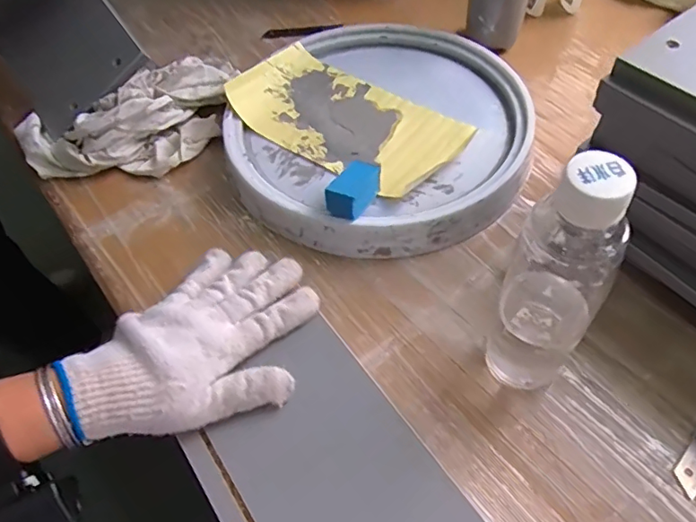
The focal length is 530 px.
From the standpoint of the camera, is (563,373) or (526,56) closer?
(563,373)

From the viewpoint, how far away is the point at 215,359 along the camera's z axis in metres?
0.35

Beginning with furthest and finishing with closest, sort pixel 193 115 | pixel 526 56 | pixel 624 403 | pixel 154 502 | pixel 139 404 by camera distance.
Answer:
1. pixel 526 56
2. pixel 193 115
3. pixel 154 502
4. pixel 624 403
5. pixel 139 404

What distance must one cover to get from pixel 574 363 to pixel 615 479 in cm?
8.0

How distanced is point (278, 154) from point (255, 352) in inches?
7.90

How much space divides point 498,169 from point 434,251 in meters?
0.10

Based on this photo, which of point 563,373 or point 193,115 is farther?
point 193,115

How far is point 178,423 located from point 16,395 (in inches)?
3.61

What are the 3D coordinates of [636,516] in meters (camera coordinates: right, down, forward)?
(0.179, 0.159, 0.324)

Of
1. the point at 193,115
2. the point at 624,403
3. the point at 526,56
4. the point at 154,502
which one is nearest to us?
the point at 624,403

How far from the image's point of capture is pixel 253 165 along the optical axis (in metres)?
0.48

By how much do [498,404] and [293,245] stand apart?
212mm

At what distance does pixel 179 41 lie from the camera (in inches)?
25.47

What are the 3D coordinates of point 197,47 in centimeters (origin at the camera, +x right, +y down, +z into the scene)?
(-18.0, -25.6, 64.9)

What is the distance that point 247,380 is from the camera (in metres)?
0.36

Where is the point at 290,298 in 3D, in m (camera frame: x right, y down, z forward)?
(-0.043, 0.028, 0.397)

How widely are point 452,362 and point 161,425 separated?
0.665 feet

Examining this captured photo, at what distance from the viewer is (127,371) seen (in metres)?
0.34

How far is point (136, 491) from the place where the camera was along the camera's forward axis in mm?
476

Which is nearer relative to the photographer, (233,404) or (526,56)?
(233,404)

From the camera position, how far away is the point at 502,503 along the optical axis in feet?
1.10

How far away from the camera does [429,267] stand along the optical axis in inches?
17.47

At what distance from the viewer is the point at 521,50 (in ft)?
2.25
